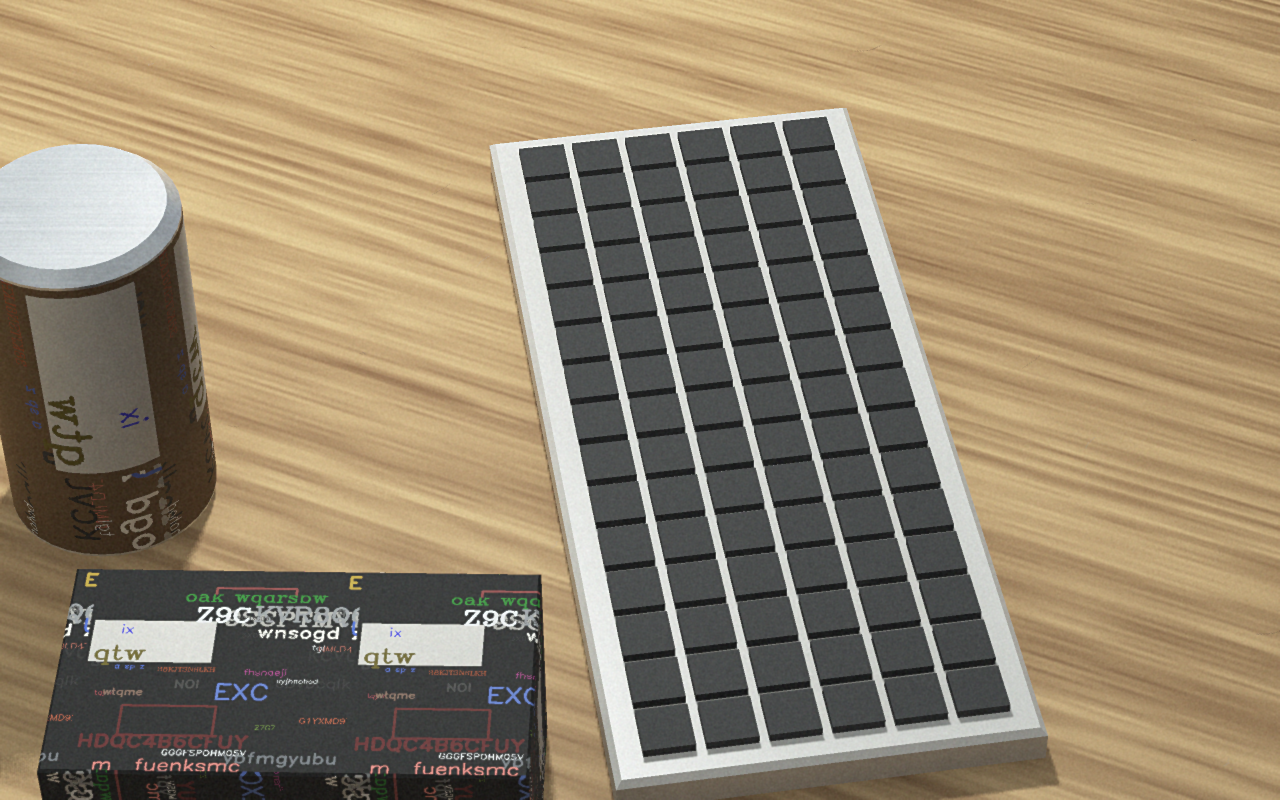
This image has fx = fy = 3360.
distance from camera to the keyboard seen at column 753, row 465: 42.5 inches
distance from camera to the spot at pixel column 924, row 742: 39.3 inches
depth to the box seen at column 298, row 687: 37.0 inches
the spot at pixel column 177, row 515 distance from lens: 42.1 inches
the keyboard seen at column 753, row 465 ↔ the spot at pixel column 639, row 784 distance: 5.3 inches
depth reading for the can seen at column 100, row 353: 39.7 inches
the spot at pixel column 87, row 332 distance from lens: 39.4 inches
